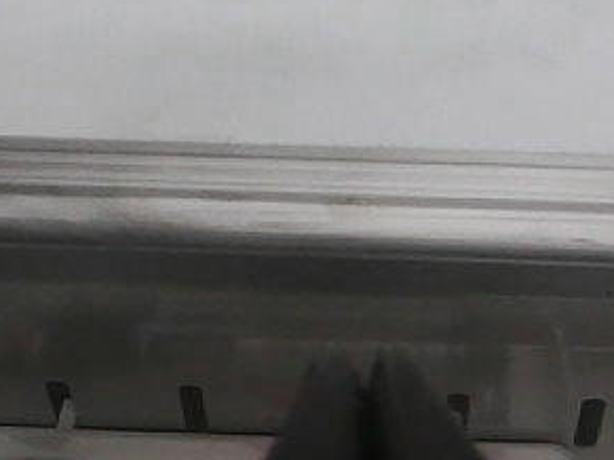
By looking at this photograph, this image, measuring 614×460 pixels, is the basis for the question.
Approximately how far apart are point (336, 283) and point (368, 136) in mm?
31

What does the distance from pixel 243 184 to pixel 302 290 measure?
0.026 m

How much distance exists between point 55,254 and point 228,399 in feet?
0.423

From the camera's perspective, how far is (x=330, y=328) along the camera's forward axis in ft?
0.953

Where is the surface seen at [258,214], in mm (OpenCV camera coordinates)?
(-9, -3, 197)

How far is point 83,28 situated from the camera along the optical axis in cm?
20.3

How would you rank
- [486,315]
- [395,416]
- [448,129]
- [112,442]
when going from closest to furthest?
[395,416] < [448,129] < [486,315] < [112,442]

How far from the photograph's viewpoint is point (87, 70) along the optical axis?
0.666ft

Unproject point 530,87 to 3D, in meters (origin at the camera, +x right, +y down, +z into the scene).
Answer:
(0.042, -0.027, 0.193)

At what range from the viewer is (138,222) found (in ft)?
0.656

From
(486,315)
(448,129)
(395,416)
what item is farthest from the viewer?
(486,315)

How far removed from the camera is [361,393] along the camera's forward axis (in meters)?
0.103

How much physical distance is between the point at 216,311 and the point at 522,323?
84 millimetres

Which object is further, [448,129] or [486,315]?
[486,315]

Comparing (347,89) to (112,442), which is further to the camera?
(112,442)

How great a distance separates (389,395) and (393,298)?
10.9 cm

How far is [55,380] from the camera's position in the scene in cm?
32.5

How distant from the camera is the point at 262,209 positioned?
0.197 meters

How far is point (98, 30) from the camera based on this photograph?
7.96 inches

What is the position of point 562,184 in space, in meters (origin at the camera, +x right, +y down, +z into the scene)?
(0.048, -0.008, 0.191)

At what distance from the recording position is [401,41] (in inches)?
7.70

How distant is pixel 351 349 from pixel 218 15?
0.412 feet

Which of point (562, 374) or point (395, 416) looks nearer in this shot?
point (395, 416)
